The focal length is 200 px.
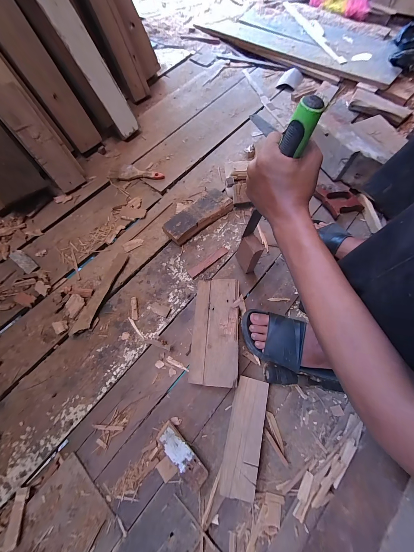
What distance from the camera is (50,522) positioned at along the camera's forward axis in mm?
385

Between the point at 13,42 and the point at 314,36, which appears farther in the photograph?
the point at 314,36

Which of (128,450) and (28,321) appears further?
(28,321)

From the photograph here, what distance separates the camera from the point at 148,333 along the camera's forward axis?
52.2 centimetres

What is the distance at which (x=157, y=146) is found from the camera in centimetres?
78.1

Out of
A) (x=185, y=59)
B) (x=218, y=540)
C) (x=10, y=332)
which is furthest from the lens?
(x=185, y=59)

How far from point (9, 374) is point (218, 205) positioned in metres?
0.696

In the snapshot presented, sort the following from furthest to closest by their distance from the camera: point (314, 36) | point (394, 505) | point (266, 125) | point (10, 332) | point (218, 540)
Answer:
1. point (314, 36)
2. point (266, 125)
3. point (10, 332)
4. point (218, 540)
5. point (394, 505)

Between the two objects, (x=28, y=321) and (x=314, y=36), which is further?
(x=314, y=36)

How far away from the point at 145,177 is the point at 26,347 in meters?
0.613

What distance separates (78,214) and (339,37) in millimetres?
1284

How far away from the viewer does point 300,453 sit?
1.400ft

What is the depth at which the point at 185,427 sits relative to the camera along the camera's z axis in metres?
0.440

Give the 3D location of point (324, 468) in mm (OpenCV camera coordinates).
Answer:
(236, 385, 408)

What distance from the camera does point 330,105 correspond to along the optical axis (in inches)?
32.23

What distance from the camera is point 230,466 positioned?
0.392m

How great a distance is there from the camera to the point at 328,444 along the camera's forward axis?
1.405 ft

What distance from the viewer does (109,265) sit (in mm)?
598

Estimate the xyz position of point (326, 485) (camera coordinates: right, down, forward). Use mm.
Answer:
(233, 407, 396)

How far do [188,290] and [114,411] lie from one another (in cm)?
32.4

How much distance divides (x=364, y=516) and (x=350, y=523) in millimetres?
31

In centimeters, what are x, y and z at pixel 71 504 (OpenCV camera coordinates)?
(-26.2, 44.1, 39.4)

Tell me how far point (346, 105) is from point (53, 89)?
1042mm
